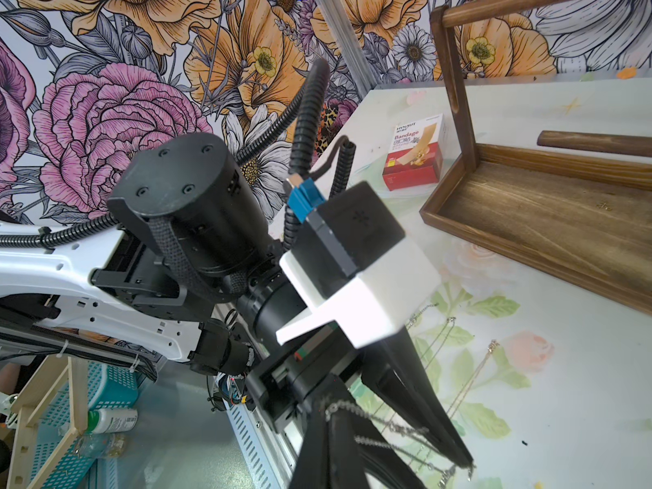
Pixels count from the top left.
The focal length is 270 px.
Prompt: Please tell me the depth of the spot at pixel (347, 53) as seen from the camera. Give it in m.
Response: I'd estimate 0.823 metres.

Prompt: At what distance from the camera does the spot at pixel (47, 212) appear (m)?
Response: Roughly 0.567 metres from the viewpoint.

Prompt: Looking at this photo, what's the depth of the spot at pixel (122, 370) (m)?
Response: It's roughly 0.743 metres from the lens.

